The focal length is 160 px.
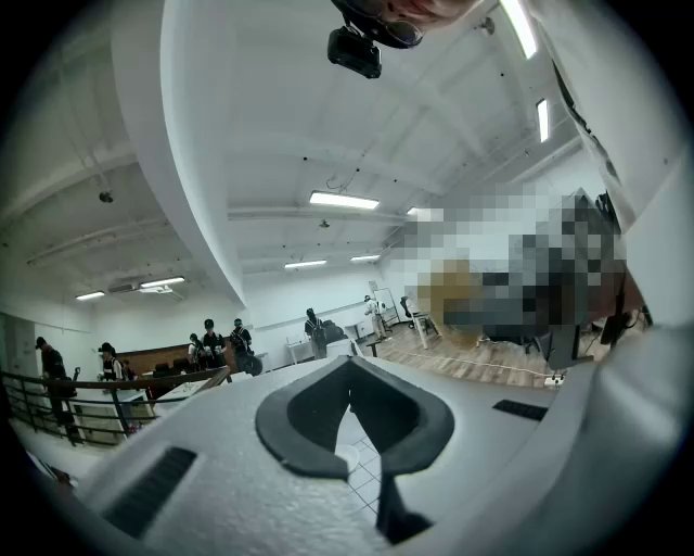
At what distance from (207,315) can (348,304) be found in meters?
4.675

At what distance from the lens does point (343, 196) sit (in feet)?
7.240

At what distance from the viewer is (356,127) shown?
1959 mm

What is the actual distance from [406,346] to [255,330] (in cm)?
423.2

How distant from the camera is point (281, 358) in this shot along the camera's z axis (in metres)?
4.504

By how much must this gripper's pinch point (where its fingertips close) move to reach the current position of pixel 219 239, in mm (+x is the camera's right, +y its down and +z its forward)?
(-1680, -541, 1694)

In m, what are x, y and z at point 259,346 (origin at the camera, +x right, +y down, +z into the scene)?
(-2.615, 2.087, 4.332)

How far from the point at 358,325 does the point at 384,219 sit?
3.828 m

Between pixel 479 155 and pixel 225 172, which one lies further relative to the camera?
pixel 479 155

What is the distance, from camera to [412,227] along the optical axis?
543.8 cm

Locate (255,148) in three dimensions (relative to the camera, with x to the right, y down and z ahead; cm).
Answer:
(-126.1, -175.6, 173.2)

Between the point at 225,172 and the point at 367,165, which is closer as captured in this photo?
the point at 225,172

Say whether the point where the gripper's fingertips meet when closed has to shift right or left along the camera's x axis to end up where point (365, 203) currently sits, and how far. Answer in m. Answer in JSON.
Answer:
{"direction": "right", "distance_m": 0.286}

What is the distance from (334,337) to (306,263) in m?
2.607

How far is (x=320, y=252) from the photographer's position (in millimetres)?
5011

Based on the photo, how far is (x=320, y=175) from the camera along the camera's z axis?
2.660m

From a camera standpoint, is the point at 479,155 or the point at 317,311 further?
the point at 317,311

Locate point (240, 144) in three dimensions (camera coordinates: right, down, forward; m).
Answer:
(-1.417, -1.738, 1.588)

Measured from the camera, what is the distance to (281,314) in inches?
193.97

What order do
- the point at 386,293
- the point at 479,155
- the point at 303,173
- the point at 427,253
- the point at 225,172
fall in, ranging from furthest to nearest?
the point at 386,293
the point at 427,253
the point at 479,155
the point at 303,173
the point at 225,172

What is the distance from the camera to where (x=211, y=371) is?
1.155 meters

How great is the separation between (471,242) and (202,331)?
8231mm

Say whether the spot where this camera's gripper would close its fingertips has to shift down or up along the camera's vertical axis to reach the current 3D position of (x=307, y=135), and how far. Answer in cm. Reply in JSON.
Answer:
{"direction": "up", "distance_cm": 204.2}

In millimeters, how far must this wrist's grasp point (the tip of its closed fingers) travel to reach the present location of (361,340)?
5958

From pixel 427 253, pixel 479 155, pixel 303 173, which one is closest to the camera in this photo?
pixel 303 173

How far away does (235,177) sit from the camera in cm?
203.3

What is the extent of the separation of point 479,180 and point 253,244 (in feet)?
20.847
